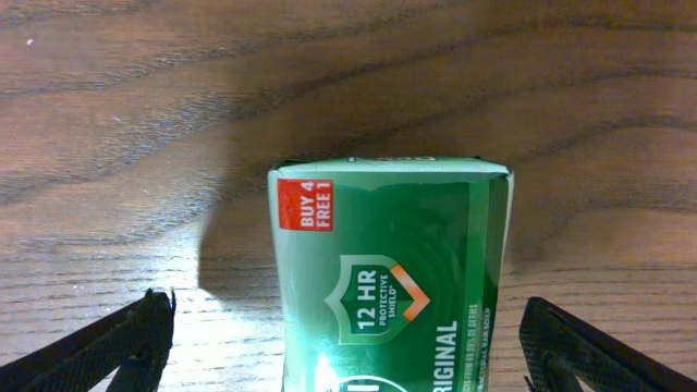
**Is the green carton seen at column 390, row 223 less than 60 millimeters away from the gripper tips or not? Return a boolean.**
true

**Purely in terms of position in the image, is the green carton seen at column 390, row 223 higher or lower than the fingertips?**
higher

